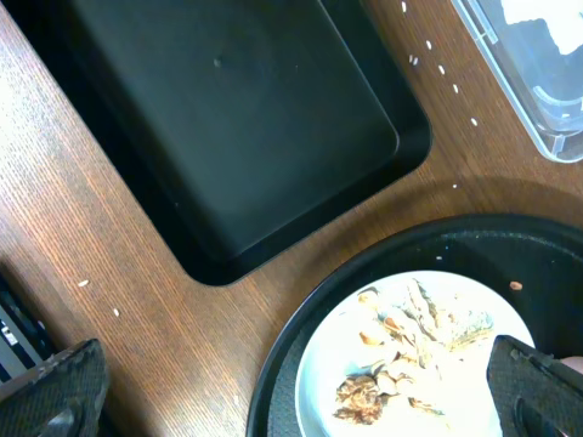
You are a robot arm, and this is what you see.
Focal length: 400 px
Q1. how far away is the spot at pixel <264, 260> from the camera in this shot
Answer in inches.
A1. 10.9 in, roughly.

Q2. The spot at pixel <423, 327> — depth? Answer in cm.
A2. I'd estimate 29.5 cm.

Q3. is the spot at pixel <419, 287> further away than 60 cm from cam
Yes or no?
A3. no

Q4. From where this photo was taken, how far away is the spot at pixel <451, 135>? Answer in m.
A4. Approximately 0.296 m.

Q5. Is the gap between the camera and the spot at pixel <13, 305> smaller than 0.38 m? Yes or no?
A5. yes

